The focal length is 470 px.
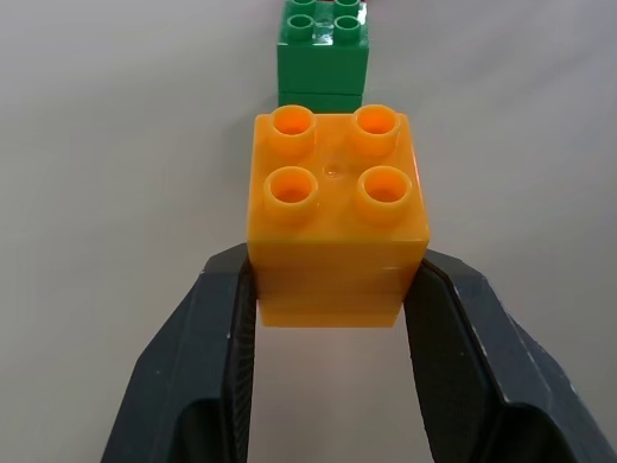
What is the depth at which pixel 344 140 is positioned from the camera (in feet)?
0.315

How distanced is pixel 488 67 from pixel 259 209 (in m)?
0.179

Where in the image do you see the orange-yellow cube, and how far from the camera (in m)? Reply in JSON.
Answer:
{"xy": [336, 216], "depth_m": 0.085}

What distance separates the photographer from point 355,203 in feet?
0.284

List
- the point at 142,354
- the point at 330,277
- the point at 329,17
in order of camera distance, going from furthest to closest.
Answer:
1. the point at 329,17
2. the point at 330,277
3. the point at 142,354

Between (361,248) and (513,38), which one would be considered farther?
(513,38)

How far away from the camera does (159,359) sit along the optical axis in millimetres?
65

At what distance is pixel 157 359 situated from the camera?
0.212ft

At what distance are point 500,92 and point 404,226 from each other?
0.507 feet

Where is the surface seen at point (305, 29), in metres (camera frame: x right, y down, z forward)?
(-0.001, -0.074, 0.169)

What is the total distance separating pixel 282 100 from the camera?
0.621 feet

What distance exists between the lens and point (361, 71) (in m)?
0.175

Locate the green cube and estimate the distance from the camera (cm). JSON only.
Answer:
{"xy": [324, 50], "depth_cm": 17.1}

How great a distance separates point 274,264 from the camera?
8.8cm

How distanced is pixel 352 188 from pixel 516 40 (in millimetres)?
193

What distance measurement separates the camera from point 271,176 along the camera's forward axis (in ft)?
0.277

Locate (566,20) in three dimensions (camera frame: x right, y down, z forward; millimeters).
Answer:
(135, -110, 245)

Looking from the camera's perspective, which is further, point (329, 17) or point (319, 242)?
point (329, 17)
